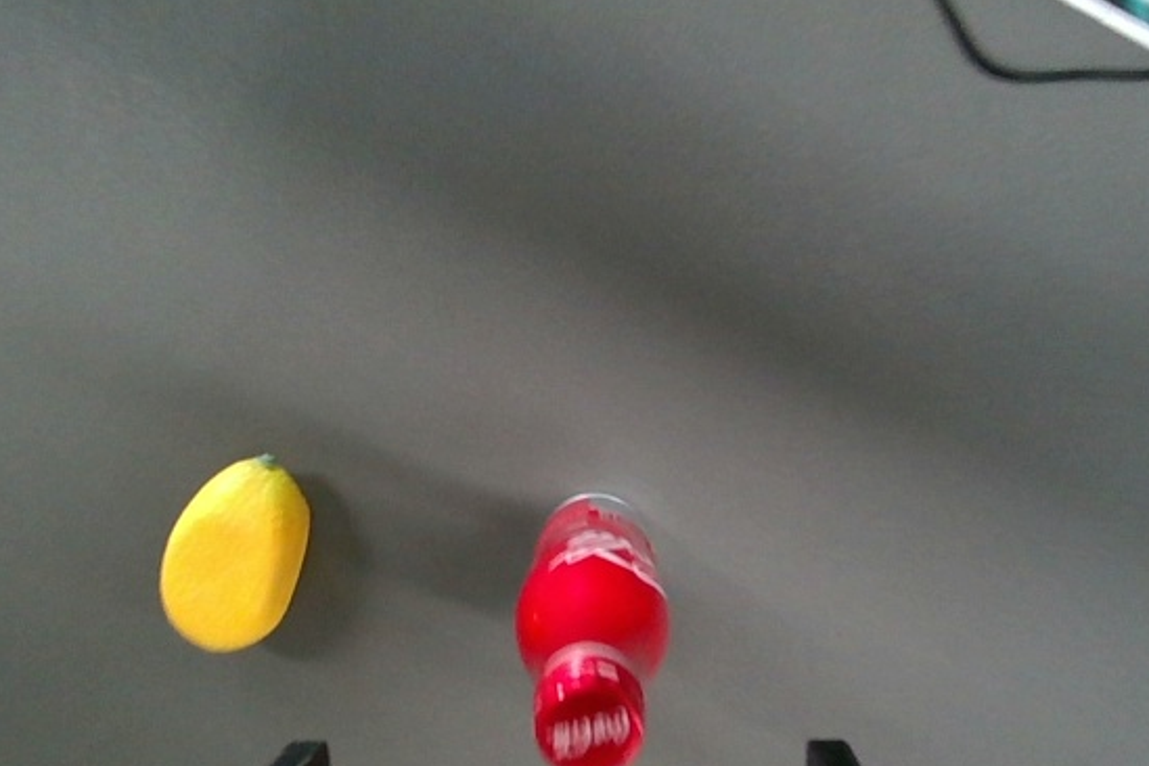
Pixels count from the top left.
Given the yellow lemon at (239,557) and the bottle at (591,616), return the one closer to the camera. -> bottle
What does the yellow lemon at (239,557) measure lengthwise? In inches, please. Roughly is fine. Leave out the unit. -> 3
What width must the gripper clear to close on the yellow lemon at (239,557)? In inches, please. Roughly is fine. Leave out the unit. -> 2
